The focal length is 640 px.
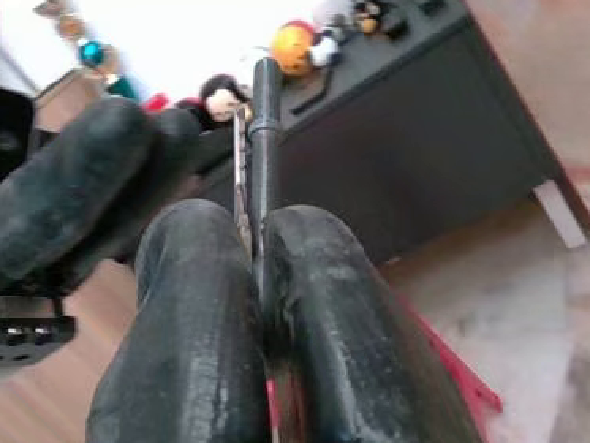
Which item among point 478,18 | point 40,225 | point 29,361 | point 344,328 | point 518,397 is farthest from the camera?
point 518,397

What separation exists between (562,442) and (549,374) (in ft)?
0.41

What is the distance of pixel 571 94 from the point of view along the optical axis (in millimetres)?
437

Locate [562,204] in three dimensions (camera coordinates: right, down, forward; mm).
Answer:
(462, -28, 1151)

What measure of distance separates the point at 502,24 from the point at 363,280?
1.288 feet

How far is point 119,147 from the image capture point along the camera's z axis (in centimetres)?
16.4

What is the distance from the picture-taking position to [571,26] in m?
0.42

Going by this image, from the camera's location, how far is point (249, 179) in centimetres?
11.8

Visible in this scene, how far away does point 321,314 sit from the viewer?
0.07m

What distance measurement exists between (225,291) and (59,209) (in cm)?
11.8

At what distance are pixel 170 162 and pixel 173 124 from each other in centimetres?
1.1

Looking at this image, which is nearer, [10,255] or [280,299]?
[280,299]

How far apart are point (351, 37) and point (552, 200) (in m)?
0.48

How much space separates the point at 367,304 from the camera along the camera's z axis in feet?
0.23

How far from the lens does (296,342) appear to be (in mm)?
69

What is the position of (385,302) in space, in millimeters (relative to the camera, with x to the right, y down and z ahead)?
(10, 9, 71)

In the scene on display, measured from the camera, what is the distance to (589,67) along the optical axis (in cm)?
42.8

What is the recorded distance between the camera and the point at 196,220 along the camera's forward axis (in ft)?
0.28

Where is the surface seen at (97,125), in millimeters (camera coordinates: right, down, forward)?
(-52, -25, 163)

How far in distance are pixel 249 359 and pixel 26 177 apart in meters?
0.13

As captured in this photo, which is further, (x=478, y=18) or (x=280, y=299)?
(x=478, y=18)

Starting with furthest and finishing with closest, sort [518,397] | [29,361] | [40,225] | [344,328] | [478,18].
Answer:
[518,397] > [478,18] > [29,361] > [40,225] > [344,328]

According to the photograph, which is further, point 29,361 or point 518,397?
point 518,397
